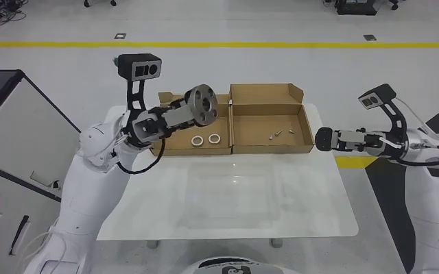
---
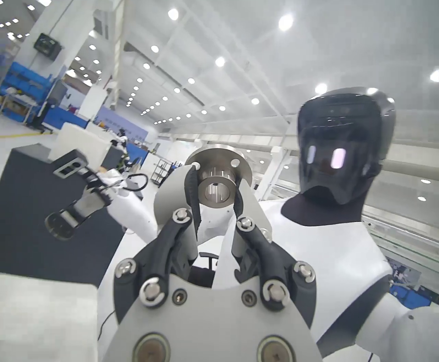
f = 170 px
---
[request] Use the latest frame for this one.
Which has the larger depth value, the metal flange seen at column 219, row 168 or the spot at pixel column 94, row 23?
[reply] the spot at pixel column 94, row 23
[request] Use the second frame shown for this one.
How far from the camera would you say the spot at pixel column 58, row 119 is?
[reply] ~4.70 m
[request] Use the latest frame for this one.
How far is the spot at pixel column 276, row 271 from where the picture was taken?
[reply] ~0.07 m
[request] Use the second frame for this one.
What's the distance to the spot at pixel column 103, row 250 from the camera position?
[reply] ~1.14 m
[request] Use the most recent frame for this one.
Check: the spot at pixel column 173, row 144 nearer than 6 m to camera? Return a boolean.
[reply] false
